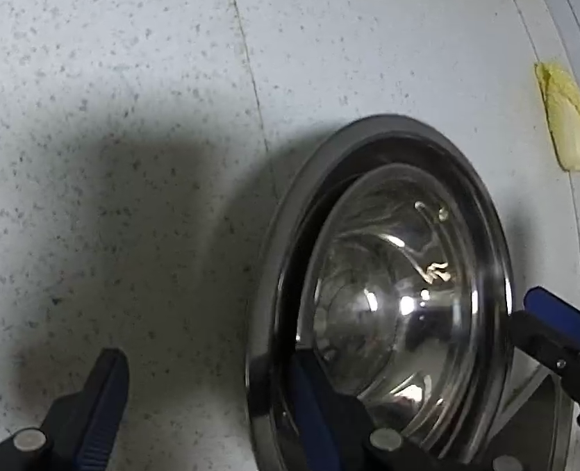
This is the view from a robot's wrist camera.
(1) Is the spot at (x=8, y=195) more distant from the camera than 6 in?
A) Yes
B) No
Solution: B
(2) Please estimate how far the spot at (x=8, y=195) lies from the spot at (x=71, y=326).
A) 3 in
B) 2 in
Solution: B
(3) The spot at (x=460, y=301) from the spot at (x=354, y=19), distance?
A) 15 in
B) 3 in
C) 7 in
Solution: C
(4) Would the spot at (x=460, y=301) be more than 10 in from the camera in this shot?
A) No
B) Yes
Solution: A
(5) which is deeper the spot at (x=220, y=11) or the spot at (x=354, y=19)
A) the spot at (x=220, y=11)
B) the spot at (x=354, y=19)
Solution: B
